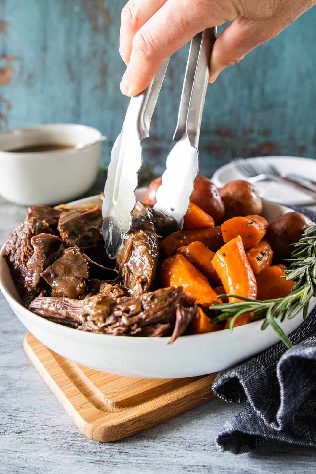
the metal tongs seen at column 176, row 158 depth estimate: 0.57m
